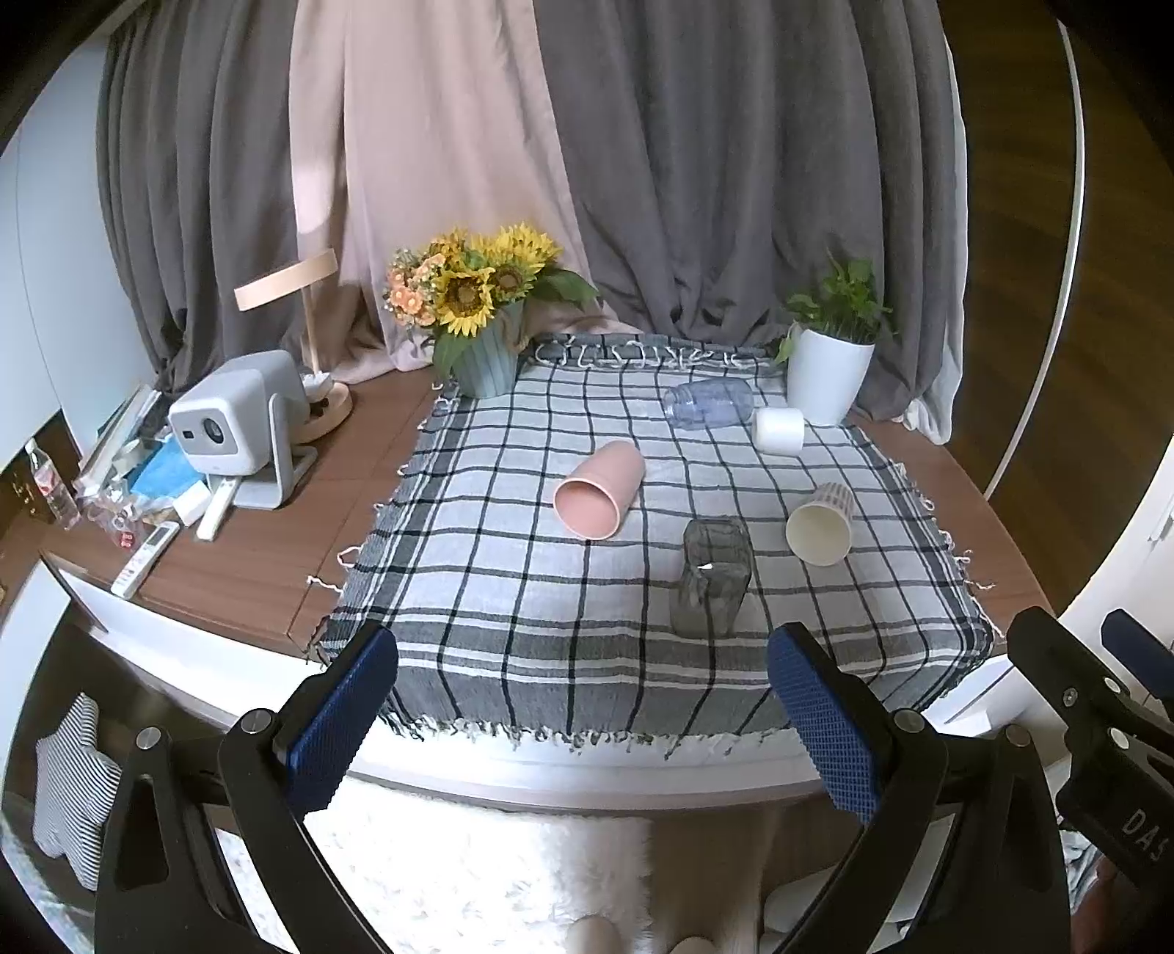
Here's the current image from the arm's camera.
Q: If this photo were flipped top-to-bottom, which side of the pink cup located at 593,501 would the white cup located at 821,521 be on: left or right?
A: Right.
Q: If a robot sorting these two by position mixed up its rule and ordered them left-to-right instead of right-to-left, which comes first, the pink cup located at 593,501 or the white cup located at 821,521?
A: The pink cup.
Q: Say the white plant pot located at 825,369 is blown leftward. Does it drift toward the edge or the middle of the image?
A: The middle.
